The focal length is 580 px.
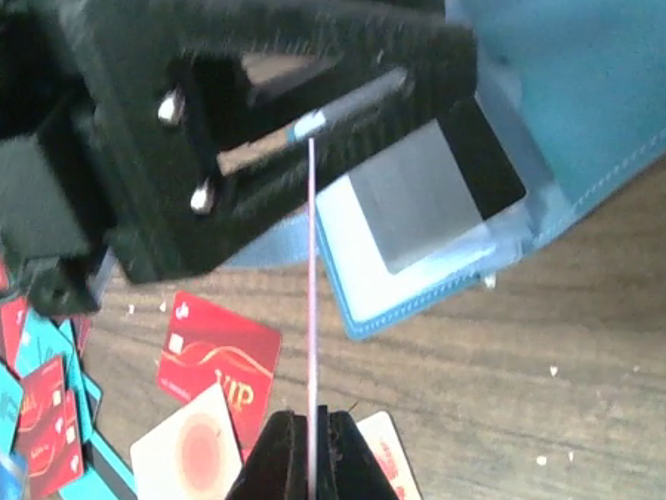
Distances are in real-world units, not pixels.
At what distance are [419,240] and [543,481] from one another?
0.083 meters

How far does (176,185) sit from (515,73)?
4.74 inches

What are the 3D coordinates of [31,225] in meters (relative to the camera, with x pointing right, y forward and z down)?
(-0.058, 0.107, -0.005)

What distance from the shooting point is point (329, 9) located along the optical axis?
109 millimetres

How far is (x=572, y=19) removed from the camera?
6.50 inches

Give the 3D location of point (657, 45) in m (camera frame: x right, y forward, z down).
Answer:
(0.080, 0.145, -0.051)

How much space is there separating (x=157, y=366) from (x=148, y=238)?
8.45 inches

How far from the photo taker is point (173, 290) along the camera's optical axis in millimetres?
317

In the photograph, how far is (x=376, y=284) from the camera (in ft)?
0.710

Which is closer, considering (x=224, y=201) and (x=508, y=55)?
(x=224, y=201)

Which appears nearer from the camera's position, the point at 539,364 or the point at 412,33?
the point at 412,33

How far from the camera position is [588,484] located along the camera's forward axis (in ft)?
0.564

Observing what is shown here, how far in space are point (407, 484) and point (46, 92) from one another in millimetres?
173

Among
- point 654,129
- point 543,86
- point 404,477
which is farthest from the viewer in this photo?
point 404,477

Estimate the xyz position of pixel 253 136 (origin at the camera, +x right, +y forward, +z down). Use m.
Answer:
(-0.023, 0.169, -0.033)

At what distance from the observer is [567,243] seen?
0.608 feet

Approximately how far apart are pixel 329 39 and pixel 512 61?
3.78 inches

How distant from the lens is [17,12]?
0.335 ft

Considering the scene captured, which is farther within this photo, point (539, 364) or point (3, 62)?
point (539, 364)

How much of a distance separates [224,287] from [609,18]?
0.203 metres

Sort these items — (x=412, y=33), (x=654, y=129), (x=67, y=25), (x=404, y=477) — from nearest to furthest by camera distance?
(x=67, y=25), (x=412, y=33), (x=654, y=129), (x=404, y=477)

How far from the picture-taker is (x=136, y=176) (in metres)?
0.112

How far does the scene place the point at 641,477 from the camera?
0.538 ft
